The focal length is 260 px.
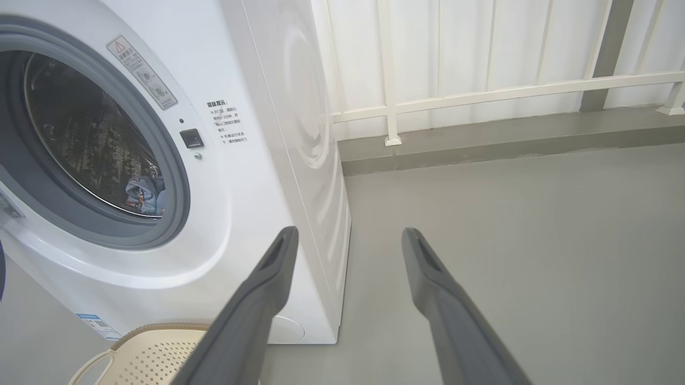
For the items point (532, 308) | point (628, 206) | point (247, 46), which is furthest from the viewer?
point (628, 206)

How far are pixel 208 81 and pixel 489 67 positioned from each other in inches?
43.73

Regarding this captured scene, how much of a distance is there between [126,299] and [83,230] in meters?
0.15

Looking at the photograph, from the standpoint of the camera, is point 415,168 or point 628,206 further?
point 415,168

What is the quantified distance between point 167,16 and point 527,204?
89.4cm

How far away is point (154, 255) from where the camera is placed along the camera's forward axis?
1.464 feet

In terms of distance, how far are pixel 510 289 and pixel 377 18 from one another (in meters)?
0.98

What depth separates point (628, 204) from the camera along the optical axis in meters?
0.68

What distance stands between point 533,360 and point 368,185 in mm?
741

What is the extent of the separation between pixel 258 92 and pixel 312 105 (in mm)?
225

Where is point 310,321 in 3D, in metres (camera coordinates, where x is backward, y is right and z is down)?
(-0.479, -0.060, 0.194)

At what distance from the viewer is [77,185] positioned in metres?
0.50

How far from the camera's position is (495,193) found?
84.3cm

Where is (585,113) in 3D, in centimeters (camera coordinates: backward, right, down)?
(-106.1, 100.5, -42.4)

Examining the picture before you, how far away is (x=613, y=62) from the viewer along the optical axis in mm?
947

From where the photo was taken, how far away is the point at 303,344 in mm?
532

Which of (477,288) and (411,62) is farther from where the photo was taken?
(411,62)

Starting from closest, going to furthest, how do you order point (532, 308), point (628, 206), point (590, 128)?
point (532, 308) < point (628, 206) < point (590, 128)

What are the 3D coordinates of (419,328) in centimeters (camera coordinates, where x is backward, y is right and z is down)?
(-52.5, 15.1, 22.6)

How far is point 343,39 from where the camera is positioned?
0.99 meters

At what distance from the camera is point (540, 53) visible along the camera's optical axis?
0.96 m

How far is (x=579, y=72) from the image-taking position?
991 millimetres

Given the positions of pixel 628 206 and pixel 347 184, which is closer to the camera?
pixel 628 206
